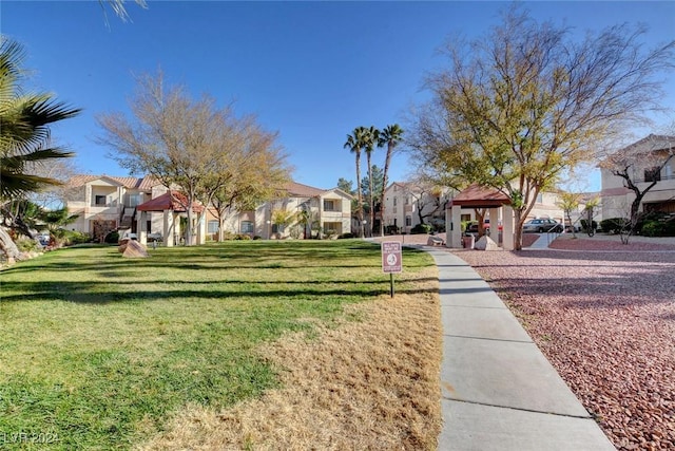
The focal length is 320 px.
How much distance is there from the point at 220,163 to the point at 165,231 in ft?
22.2

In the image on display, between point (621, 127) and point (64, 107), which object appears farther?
point (621, 127)

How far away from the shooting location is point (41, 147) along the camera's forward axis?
7582 mm

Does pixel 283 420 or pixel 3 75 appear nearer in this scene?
pixel 283 420

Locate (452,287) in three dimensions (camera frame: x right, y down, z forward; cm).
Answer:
(287, 155, 786)

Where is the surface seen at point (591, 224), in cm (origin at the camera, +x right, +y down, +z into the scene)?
(1962, -8, 2448)

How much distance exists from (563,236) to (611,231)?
12.0 ft

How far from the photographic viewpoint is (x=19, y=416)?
106 inches

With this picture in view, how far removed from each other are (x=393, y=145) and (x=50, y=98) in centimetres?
3691

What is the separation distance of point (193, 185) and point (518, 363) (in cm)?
2343

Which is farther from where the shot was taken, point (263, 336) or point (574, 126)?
point (574, 126)

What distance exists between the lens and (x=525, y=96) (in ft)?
46.1

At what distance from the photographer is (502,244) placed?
19.1 m

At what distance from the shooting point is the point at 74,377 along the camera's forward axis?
131 inches

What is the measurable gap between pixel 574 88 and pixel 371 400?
16321 mm

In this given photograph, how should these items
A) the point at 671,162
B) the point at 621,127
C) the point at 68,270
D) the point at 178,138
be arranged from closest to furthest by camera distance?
the point at 68,270, the point at 621,127, the point at 178,138, the point at 671,162

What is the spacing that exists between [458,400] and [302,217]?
1459 inches

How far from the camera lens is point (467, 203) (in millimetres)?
19109

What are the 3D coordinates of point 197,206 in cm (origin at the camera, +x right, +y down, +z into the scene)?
(-1144, -155, 2591)

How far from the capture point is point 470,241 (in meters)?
18.8

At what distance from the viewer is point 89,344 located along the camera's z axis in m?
4.22

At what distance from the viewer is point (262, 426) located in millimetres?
2613

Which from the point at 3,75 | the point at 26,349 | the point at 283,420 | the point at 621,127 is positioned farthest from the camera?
the point at 621,127
